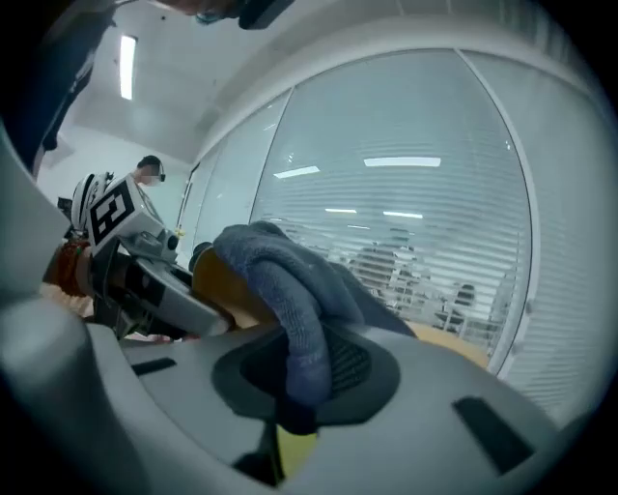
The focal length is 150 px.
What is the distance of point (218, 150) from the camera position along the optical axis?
143.7 cm

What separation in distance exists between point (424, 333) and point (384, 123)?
66.6cm

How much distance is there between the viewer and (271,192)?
0.674 metres

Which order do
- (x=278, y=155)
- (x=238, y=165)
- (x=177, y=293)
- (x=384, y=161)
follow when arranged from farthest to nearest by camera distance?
(x=238, y=165) → (x=278, y=155) → (x=384, y=161) → (x=177, y=293)

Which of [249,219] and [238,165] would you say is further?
[238,165]

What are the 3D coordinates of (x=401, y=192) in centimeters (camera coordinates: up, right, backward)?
(14.7, 25.9, -35.8)

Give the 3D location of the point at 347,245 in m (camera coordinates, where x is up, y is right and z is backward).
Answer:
(0.000, 0.116, -0.437)

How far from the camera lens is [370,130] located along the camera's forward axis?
0.424 m

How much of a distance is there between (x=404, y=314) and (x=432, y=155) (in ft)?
1.492

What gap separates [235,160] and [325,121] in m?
0.848

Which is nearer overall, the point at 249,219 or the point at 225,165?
the point at 249,219

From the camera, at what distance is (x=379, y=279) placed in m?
0.370

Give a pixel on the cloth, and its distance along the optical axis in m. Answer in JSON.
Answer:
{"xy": [291, 291], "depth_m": 0.091}

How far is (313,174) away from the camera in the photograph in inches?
21.42

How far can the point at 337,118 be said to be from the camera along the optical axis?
511 millimetres

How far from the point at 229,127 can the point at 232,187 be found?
1146mm

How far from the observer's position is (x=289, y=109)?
0.725m

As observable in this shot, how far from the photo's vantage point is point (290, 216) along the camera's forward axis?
23.05 inches
